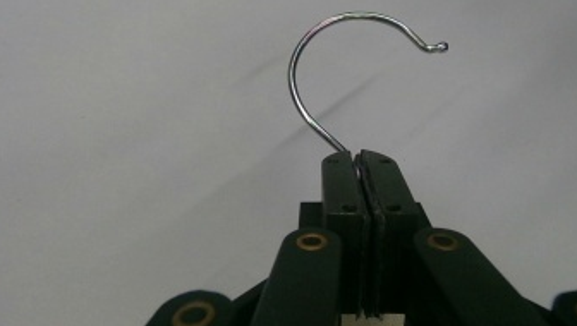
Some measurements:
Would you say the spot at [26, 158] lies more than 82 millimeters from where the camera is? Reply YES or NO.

YES.

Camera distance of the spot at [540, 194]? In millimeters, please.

135

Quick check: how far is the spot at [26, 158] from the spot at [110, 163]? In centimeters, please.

3.3

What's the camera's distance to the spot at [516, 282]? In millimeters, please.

122

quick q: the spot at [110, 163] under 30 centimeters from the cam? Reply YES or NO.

YES.

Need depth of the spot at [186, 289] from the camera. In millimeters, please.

128

